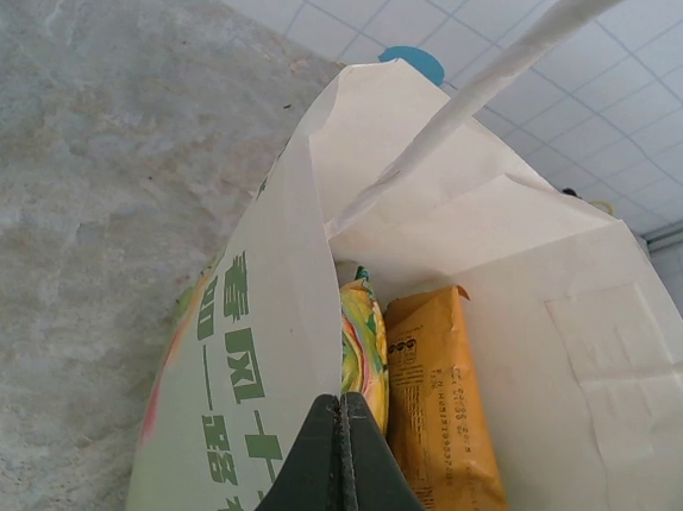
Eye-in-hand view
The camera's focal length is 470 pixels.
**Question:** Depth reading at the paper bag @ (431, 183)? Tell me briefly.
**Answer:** Around 182 mm.

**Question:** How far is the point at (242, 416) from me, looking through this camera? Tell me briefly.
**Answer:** About 131 mm.

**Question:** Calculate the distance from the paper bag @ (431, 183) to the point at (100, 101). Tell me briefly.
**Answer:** About 306 mm apart.

